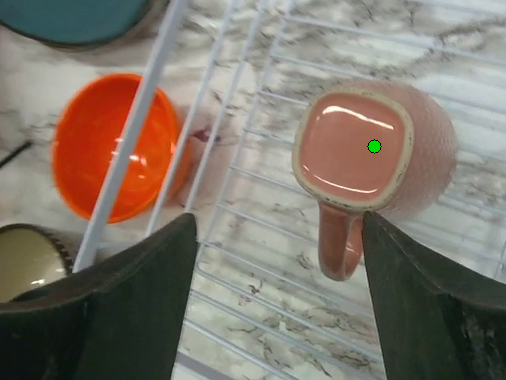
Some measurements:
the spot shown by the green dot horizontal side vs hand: right
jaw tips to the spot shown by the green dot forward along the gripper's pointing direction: 0.9 inches
